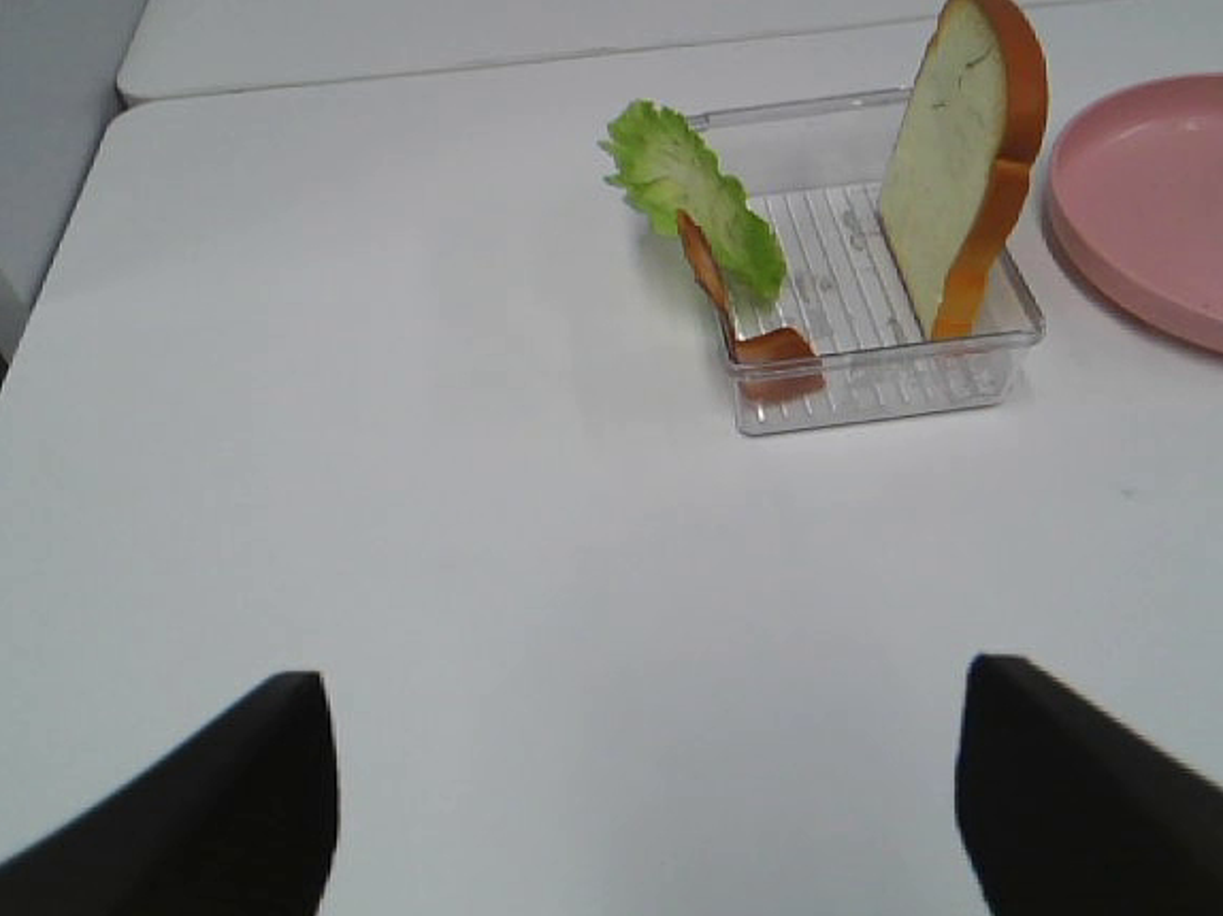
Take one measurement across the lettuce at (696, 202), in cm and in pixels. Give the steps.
Real span ≈ 11.3 cm
Endpoints: (616, 118), (779, 289)
Span in pixels = √((779 − 616)² + (289 − 118)²) = 236 px
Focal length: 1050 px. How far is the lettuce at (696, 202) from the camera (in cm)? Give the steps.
Depth = focal length × real span / span in pixels = 1050 × 11.3 / 236 = 50.3 cm
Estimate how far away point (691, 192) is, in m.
0.500
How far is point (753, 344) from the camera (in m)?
0.485
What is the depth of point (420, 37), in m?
0.711
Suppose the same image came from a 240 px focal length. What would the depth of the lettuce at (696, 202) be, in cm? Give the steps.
Depth = focal length × real span / span in pixels = 240 × 11.3 / 236 = 11.5 cm
